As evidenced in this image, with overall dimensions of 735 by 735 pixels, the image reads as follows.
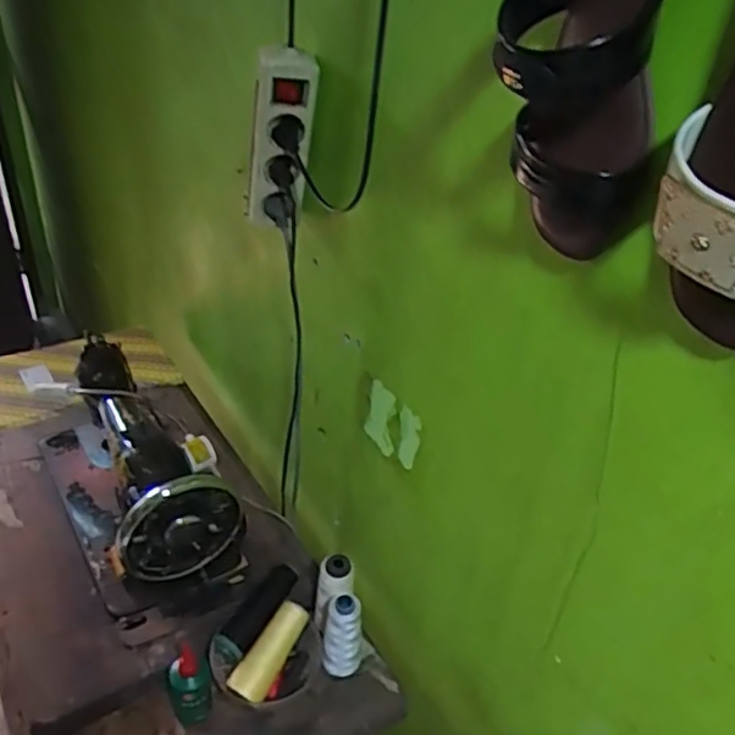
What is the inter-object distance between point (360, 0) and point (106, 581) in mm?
716

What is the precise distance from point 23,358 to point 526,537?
95.6 cm

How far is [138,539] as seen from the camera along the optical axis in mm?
741

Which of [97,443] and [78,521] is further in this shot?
[97,443]

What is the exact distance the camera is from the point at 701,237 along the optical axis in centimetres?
33.0

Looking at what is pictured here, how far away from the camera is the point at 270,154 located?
0.696 metres

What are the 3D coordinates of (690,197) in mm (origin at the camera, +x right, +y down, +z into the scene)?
(150, -79, 325)

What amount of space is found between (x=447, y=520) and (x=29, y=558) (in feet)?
1.809

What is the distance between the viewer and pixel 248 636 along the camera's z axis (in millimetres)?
780

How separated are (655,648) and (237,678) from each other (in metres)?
0.443

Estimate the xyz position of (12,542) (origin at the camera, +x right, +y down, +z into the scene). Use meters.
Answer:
(-0.461, 0.228, 0.912)

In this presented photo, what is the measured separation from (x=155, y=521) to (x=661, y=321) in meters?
0.543

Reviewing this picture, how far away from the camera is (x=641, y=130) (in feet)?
1.274

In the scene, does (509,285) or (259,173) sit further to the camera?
(259,173)

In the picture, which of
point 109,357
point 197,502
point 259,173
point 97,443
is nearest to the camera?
point 259,173

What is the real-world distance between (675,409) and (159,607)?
26.05 inches

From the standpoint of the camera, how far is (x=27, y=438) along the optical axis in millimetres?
1068

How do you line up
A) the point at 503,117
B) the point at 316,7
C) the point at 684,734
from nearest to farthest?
the point at 503,117, the point at 684,734, the point at 316,7

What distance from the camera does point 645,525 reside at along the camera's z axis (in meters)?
0.494

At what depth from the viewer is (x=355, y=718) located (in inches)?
31.16

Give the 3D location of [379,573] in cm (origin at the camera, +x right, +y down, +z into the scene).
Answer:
(1.5, 26.0, 88.8)

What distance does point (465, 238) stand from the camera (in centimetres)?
58.1

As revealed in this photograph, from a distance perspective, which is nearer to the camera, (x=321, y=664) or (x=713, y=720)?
(x=713, y=720)
